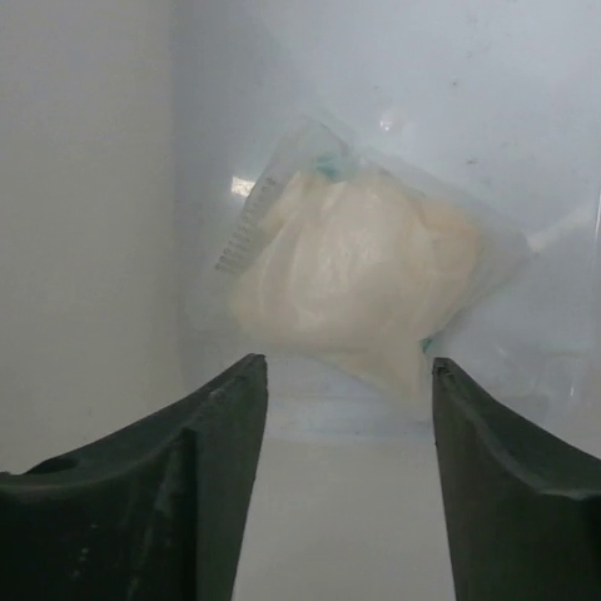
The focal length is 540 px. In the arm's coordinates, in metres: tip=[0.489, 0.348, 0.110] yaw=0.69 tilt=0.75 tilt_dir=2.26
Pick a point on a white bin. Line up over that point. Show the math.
White bin: at (58, 128)
Spot straight below the gripper: (354, 325)
Error right in the image ≈ -0.124 m
Error up in the image ≈ 0.080 m
Image right, in the arm's axes = (cos(yaw), sin(yaw)) = (cos(0.69), sin(0.69)) = (0.771, 0.637)
Image up, in the arm's axes = (-sin(yaw), cos(yaw)) = (-0.637, 0.771)
Move = error right · image right + error up · image up = -0.124 · (0.771, 0.637) + 0.080 · (-0.637, 0.771) = (-0.147, -0.017) m
New position = tip + move = (0.489, 0.348) + (-0.147, -0.017) = (0.342, 0.331) m
Length of the move = √((-0.147)² + (-0.017)²) = 0.148 m
Already lined up (within 0.02 m)? 0.148 ≥ 0.02, so no
